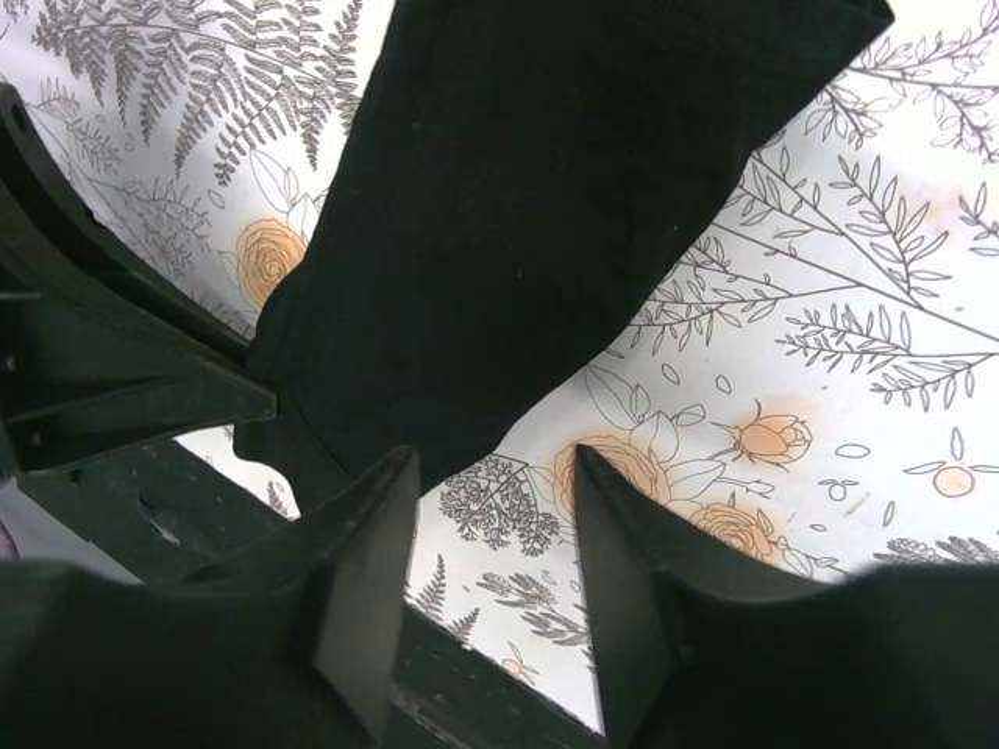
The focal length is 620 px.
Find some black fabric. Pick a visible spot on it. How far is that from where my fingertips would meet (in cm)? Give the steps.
Where the fingertips would meet: at (494, 460), depth ≈ 14.9 cm
Black fabric: at (542, 152), depth ≈ 16.6 cm
Forward = object depth - fingertip depth = 16.6 - 14.9 = 1.7 cm
Right of the fingertips ≈ 1.3 cm
Down from the fingertips ≈ -8.1 cm
Total distance = √(forward² + right² + down²) = √(1.7² + 1.3² + (-8.1)²) = 8.4 cm
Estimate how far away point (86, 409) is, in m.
0.191
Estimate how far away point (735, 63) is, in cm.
14.3
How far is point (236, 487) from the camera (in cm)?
29.4
